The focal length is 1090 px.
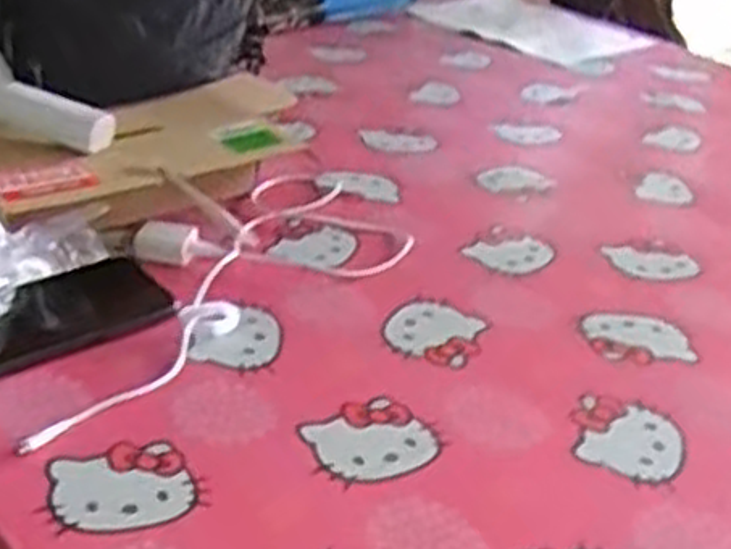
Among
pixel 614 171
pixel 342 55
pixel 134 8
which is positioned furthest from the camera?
pixel 342 55

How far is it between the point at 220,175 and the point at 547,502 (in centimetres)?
39.2

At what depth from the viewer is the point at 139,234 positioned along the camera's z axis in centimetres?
84.6

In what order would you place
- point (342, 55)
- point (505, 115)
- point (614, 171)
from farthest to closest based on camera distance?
point (342, 55) → point (505, 115) → point (614, 171)

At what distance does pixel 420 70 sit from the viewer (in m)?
1.349

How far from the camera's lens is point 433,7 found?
1654 millimetres

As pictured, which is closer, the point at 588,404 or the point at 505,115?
the point at 588,404

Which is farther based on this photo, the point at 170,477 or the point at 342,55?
the point at 342,55

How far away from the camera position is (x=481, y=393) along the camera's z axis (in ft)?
2.381

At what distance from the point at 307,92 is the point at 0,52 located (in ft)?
1.470

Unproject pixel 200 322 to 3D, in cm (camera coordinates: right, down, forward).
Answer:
(-11.3, 3.3, 74.4)

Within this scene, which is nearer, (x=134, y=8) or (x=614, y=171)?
(x=134, y=8)

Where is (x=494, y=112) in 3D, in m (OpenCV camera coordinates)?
(0.147, -0.185, 1.233)

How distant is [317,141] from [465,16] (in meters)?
0.677

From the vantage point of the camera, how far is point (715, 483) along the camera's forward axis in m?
0.663

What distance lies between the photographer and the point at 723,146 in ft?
3.916

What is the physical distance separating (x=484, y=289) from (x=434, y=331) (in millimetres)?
90

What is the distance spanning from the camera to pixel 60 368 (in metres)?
0.697

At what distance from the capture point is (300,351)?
753 millimetres

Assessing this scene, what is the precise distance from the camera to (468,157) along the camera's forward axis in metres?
1.095

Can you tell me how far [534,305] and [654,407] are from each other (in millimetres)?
145

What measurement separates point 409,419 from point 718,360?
0.255 metres

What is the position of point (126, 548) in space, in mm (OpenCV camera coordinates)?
(-126, 144, 575)
